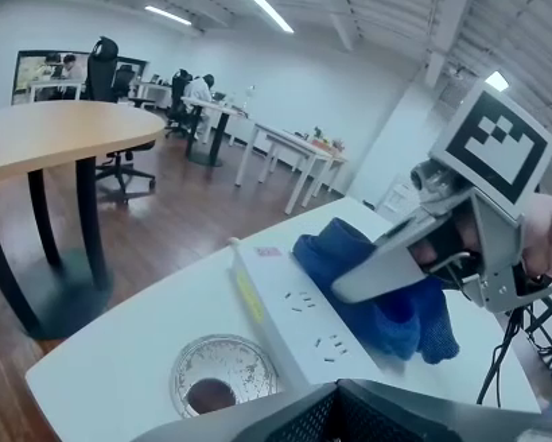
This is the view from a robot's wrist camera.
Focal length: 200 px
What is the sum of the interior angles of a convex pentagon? 540 degrees
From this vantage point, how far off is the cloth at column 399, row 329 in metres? About 0.113 meters
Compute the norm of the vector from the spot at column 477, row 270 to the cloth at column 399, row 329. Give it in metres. About 0.071 meters
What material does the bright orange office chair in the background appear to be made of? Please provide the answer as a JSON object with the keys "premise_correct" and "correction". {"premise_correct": false, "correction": "The office chair in the background is black, not bright orange."}
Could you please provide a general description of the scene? The photograph shows an office-like room with a wooden floor, pale walls, several tables and a few people in the background. In the foreground, a white tabletop holds several items, including a crumpled fabric item and a round, shiny dish. Parts of a gripping device, one bearing a black-and-white square marker, extend into the view.
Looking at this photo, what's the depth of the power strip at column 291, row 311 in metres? About 0.130 meters
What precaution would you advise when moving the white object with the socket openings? Grip it firmly by its outer casing and keep anything conductive away from the socket openings.
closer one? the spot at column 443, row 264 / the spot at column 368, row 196 The spot at column 443, row 264
